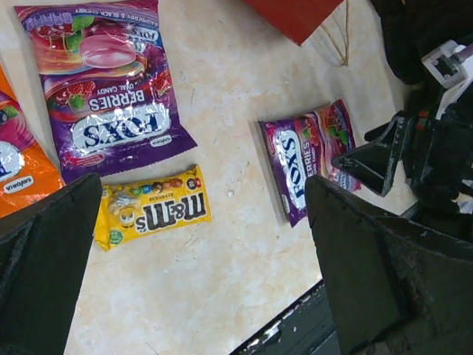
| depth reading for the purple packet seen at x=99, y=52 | 0.33 m |
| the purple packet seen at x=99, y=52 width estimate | 0.12 m |
